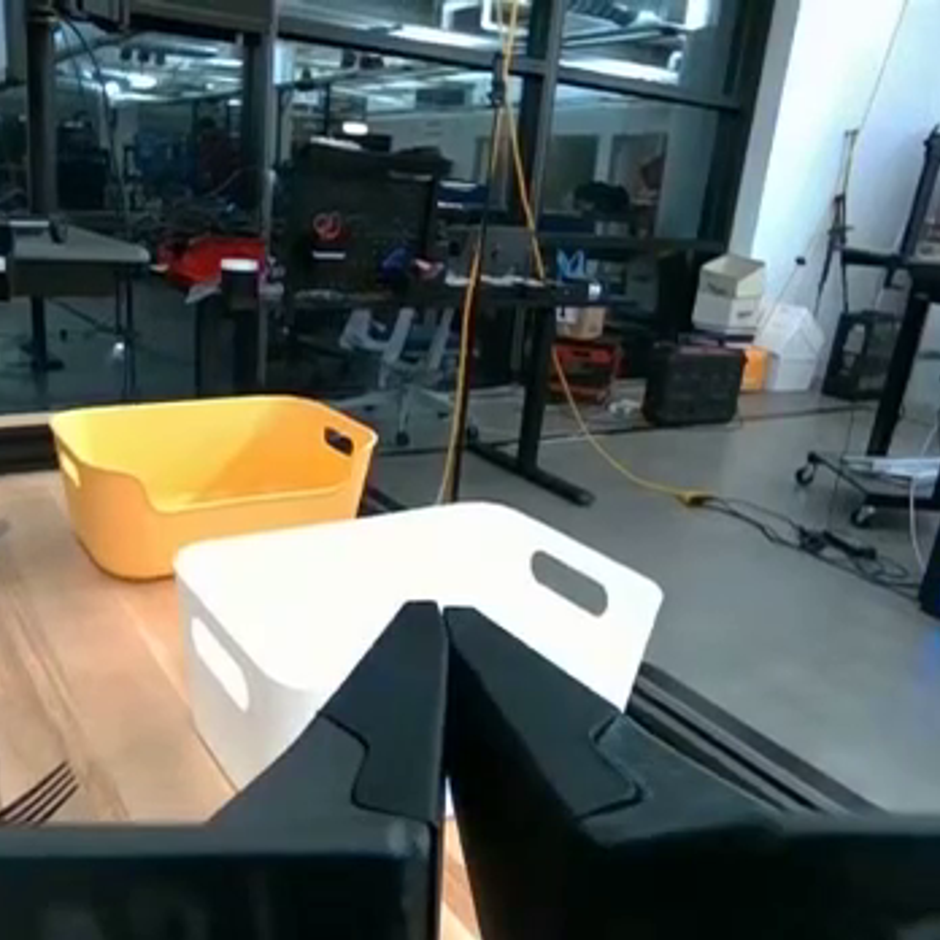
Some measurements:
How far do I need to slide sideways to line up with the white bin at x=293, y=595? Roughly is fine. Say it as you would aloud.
forty-seven millimetres to the left
